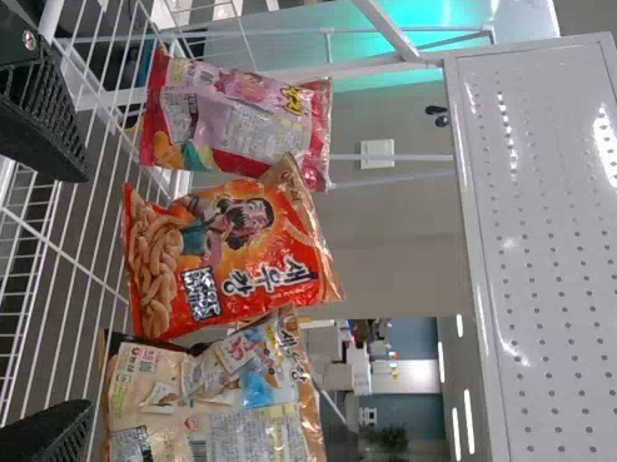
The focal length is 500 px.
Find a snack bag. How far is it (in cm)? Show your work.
Pixel: (212, 119)
Endpoints: (147, 105), (330, 134)
Size in the image = sqrt((330 - 147)^2 + (134 - 105)^2) = 185 px
Physical size ≈ 21.3 cm
Depth = focal length * physical size / size in the image = 500 * 21.3 / 185 = 57.6 cm
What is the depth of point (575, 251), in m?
0.49
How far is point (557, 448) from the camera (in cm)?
42.5
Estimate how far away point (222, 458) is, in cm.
42.6
